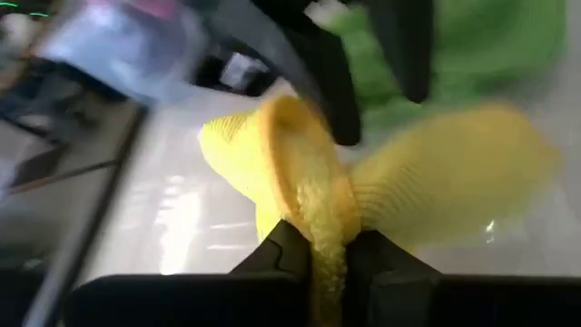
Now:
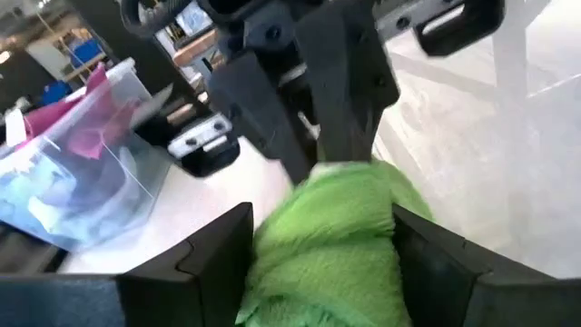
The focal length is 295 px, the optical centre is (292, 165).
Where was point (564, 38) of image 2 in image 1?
out of view
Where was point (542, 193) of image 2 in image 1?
out of view
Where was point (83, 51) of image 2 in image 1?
out of view
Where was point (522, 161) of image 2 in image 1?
out of view
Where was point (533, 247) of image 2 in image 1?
out of view
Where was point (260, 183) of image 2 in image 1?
hidden
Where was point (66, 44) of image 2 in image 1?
out of view
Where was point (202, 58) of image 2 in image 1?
out of view
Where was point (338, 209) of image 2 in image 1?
moved
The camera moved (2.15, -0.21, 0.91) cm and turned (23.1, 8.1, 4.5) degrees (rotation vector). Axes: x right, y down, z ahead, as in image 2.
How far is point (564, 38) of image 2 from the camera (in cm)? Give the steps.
Match in image 1: out of view, so can't triangulate
Depth by eye ≈ 25.4 cm
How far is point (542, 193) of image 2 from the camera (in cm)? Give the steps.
Match in image 1: out of view, so can't triangulate
Depth by eye ≈ 17.3 cm
